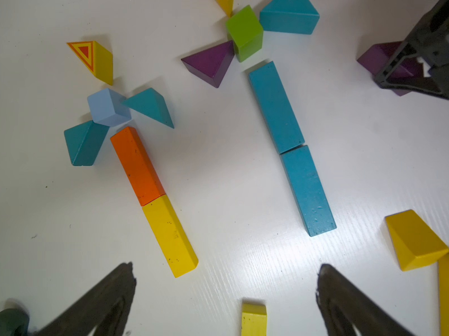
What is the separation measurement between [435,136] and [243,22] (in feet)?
0.75

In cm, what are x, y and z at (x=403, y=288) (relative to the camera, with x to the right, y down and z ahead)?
(19.6, 12.3, 20.4)

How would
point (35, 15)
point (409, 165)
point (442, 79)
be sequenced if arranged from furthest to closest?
1. point (35, 15)
2. point (409, 165)
3. point (442, 79)

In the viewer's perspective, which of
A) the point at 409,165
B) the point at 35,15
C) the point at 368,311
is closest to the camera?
the point at 368,311

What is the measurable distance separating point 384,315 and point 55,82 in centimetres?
37.6

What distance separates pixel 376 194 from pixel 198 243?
210mm

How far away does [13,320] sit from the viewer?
26.1 centimetres

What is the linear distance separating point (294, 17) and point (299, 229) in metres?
0.21

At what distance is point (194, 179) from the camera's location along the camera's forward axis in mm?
233

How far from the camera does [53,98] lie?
10.13 inches

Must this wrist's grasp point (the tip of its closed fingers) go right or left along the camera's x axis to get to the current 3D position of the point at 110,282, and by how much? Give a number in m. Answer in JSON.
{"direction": "left", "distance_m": 0.049}

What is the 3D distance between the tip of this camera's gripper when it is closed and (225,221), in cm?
13.5

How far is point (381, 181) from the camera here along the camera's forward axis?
0.20 metres

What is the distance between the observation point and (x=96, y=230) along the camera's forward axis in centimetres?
25.5

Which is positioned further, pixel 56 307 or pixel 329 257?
pixel 56 307

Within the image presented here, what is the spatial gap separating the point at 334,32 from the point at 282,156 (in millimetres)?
139

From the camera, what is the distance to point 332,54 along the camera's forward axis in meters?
0.20

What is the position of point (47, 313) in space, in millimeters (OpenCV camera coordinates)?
(-253, 196, 271)

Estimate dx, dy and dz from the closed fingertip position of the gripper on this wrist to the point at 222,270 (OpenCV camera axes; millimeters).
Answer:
(-3, 68, 137)

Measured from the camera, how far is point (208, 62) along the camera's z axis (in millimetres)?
196

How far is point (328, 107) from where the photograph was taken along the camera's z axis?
20.8 cm

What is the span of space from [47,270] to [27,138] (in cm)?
17.7

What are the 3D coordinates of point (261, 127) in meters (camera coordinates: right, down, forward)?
(0.043, -0.045, 0.219)

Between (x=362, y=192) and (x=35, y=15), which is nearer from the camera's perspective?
(x=362, y=192)

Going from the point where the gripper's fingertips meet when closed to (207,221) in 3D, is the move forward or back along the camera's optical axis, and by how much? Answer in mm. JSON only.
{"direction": "forward", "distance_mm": 137}

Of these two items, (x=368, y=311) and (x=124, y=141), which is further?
(x=124, y=141)

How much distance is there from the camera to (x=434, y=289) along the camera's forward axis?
200 mm
